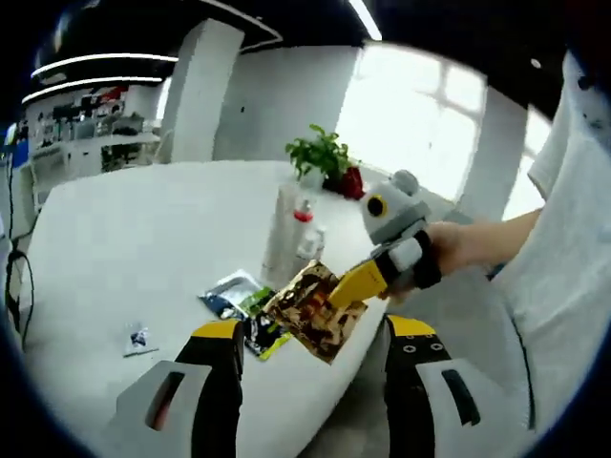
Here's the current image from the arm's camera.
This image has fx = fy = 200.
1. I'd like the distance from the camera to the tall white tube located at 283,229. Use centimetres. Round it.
34
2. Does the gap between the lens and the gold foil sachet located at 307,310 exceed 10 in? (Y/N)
N
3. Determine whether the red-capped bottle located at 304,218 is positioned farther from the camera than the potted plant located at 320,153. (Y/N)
N
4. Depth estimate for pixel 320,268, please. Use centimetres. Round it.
16
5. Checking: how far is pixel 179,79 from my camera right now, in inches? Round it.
70
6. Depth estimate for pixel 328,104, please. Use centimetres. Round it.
238
